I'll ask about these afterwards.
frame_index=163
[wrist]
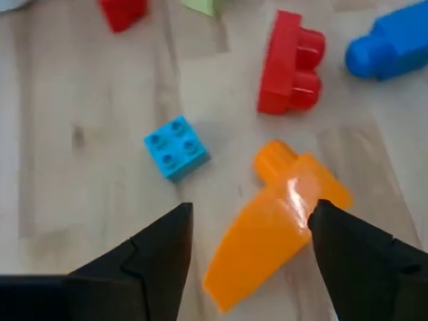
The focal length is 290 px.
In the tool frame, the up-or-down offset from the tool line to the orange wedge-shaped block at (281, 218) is three centimetres down.
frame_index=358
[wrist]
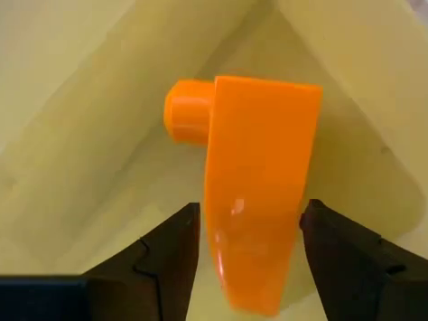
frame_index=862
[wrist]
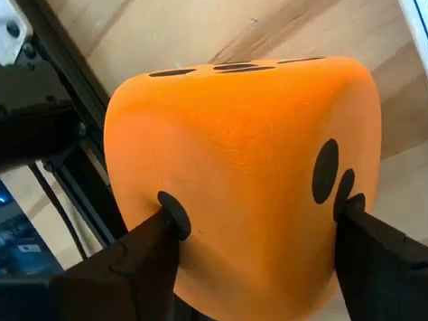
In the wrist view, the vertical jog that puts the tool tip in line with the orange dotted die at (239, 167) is three centimetres up.
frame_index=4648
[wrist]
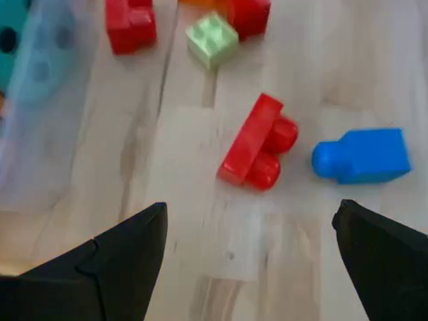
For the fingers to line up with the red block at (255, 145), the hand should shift one centimetre right.
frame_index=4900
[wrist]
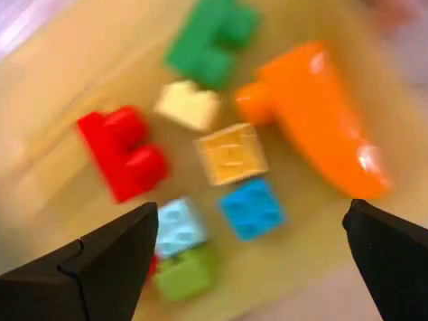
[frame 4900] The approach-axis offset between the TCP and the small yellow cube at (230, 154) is eight centimetres.
